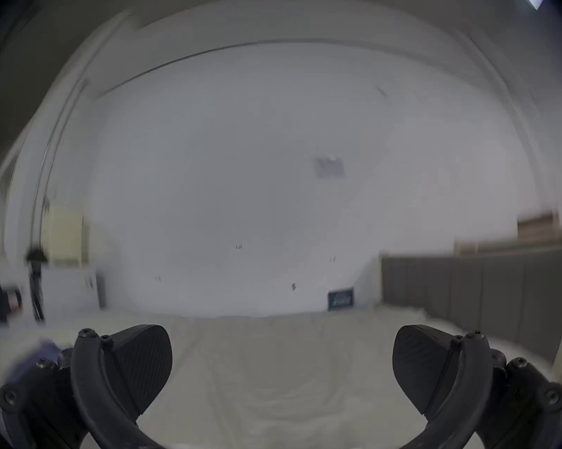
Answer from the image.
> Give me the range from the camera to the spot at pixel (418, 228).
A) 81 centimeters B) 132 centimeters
B
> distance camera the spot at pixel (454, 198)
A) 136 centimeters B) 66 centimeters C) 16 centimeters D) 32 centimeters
A
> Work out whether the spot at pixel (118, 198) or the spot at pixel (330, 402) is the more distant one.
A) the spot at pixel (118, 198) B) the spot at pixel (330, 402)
A
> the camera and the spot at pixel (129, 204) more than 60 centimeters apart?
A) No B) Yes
B
